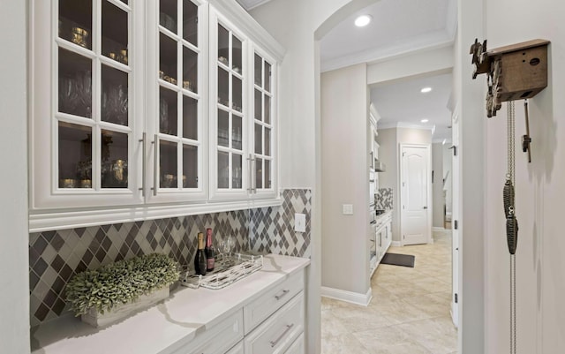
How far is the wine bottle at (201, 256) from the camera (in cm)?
156.1
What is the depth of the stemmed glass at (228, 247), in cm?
173.9
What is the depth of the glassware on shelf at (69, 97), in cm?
85.5
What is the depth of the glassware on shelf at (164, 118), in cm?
117.0
